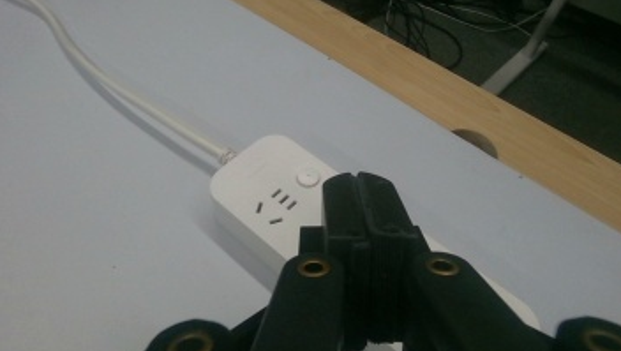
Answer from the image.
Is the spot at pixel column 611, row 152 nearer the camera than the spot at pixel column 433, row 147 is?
No
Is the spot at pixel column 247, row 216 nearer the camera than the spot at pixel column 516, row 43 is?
Yes
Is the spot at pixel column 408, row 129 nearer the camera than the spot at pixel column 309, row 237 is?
No
